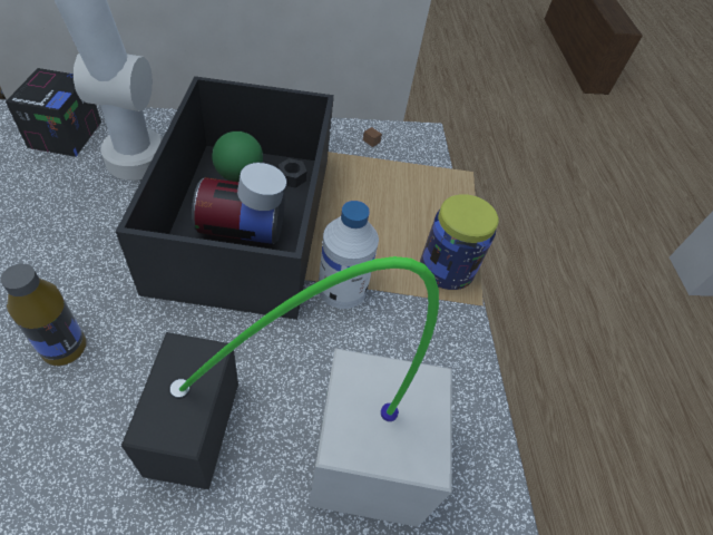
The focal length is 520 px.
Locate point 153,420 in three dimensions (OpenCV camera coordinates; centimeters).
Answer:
(-17.9, 13.5, 44.6)

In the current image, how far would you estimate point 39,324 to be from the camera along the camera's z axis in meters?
0.50

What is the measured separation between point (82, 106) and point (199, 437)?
0.57 m

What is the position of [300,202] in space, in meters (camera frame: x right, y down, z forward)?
(-0.083, -0.095, 0.758)

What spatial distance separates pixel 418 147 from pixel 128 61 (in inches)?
18.05

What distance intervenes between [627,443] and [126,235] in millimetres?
1581

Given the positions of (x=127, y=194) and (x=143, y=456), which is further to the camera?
(x=127, y=194)

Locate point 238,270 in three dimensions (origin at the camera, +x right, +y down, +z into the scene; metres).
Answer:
(-0.131, 0.003, 0.570)

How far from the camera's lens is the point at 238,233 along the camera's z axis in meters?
0.66

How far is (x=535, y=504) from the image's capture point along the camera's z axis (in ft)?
4.75

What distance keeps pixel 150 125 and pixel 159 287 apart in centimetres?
35.4

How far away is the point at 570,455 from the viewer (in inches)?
60.97

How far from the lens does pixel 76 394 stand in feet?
1.79

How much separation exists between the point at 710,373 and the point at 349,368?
1769mm

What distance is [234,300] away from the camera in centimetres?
61.8

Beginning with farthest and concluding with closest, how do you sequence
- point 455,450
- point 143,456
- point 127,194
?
1. point 127,194
2. point 455,450
3. point 143,456

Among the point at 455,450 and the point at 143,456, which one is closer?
the point at 143,456

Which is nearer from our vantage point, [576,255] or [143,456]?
[143,456]

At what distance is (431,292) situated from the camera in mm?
261

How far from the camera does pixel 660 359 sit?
1.79 m

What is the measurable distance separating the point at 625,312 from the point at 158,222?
1742 millimetres

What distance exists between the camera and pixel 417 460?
424 millimetres

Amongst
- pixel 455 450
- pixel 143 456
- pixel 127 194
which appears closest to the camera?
pixel 143 456
